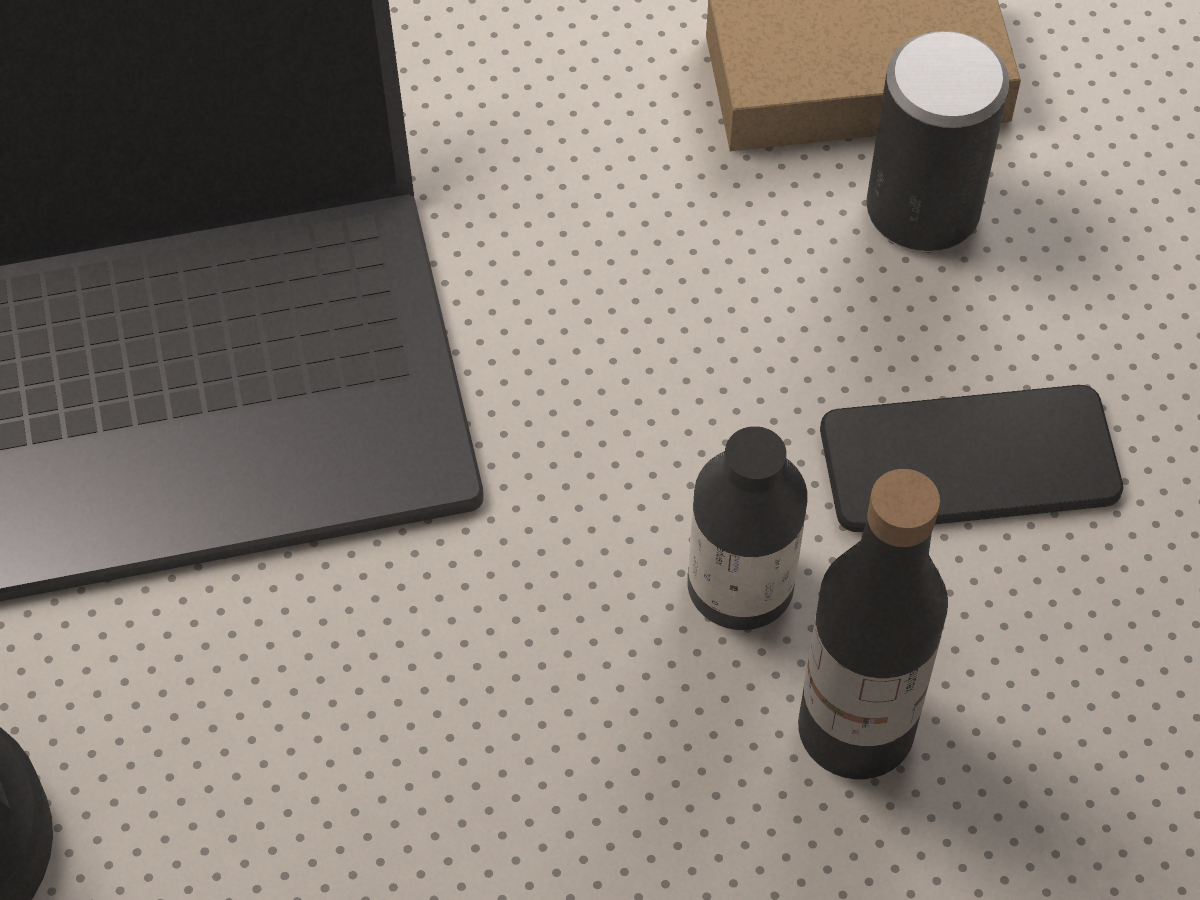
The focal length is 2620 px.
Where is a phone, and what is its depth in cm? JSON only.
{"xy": [978, 453], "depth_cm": 141.7}
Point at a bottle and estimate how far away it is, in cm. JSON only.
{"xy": [876, 635], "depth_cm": 120.0}
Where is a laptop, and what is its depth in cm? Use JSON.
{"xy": [211, 289], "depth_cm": 146.3}
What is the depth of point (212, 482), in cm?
139.9
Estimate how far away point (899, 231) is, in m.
1.48
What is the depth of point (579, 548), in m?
1.39
